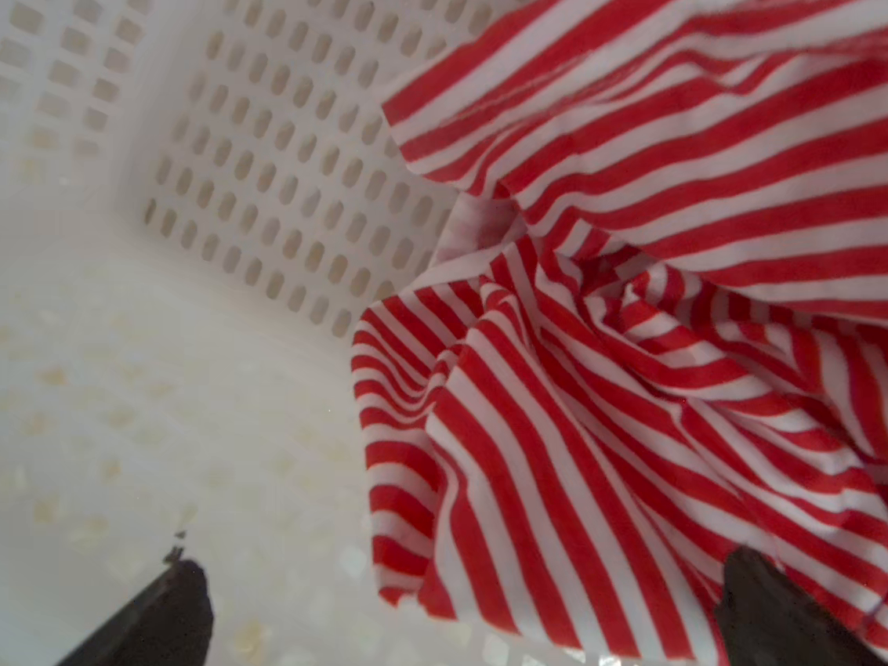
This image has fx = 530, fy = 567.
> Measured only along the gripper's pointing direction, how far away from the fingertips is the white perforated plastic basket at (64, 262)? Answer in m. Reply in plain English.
The remaining forward travel before the fingers are even with the white perforated plastic basket at (64, 262) is 0.102 meters.
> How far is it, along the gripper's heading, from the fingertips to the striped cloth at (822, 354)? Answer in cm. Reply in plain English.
Only counting the approach direction, the striped cloth at (822, 354) is forward of the fingertip plane by 2.8 centimeters.
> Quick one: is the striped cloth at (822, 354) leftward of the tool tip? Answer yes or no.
no
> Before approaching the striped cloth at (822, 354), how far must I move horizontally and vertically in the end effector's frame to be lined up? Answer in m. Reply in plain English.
The in-plane displacement from the gripper axis to the striped cloth at (822, 354) amounts to 0.075 meters right and 0.026 meters up.
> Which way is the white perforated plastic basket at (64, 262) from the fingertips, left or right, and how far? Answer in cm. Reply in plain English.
The off-center distance of the white perforated plastic basket at (64, 262) from the gripper centerline is 13.4 centimeters left.
